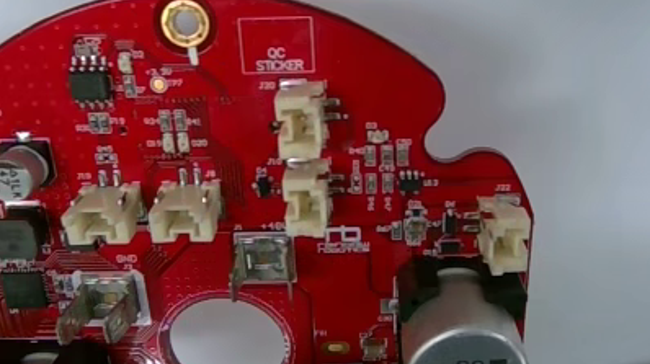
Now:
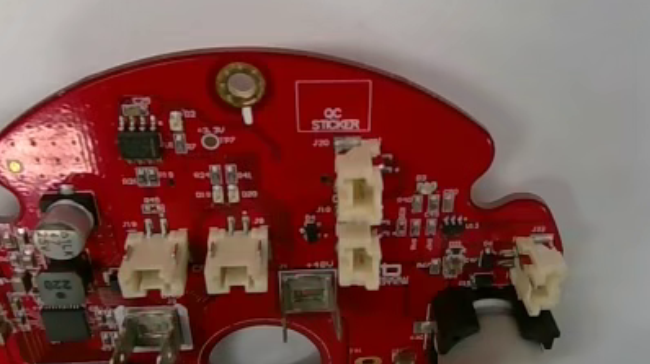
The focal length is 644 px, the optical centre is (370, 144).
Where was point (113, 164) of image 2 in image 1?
moved
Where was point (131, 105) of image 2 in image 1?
moved
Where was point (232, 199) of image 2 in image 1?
moved
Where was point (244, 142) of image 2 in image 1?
moved
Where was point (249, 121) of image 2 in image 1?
moved
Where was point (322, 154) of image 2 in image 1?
moved
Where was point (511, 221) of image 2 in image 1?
moved
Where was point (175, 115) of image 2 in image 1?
moved
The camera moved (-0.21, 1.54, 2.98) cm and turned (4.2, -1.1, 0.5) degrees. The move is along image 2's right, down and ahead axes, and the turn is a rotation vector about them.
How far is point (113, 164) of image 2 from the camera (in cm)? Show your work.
Same point in image 1: it moved, so can't triangulate
Depth ≈ 8.3 cm
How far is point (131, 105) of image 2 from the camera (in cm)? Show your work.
Same point in image 1: it moved, so can't triangulate
Depth ≈ 8.0 cm
